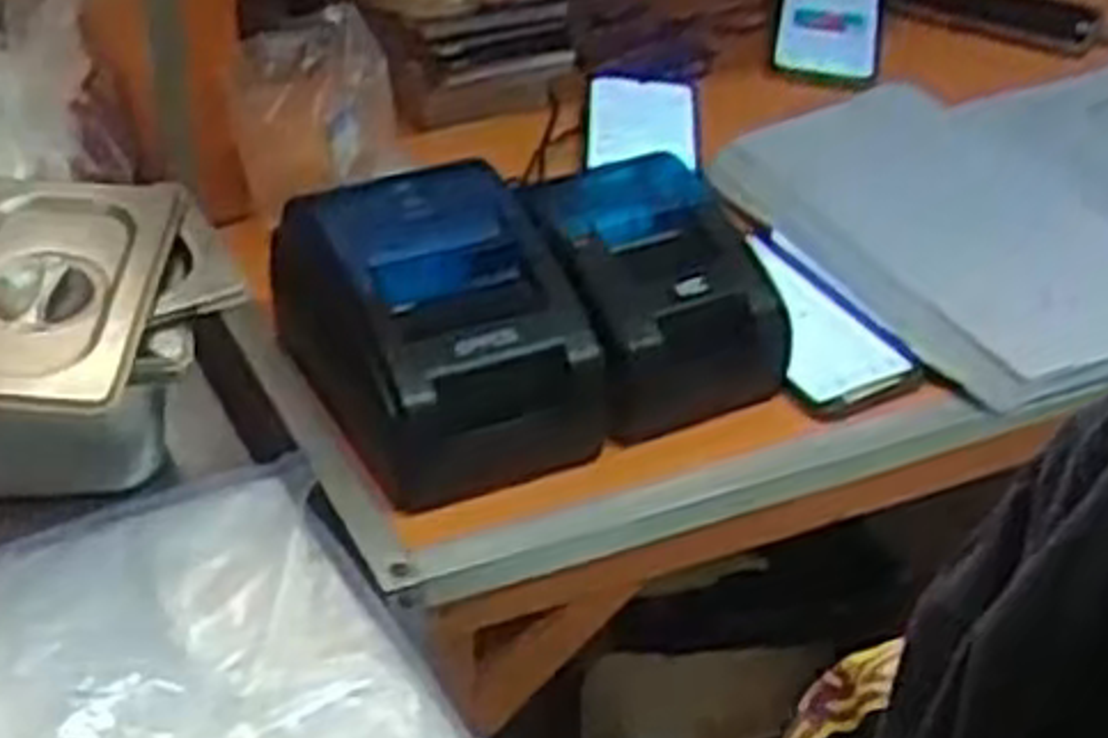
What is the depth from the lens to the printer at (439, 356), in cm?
85.2
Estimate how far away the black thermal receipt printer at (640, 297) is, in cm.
90.5
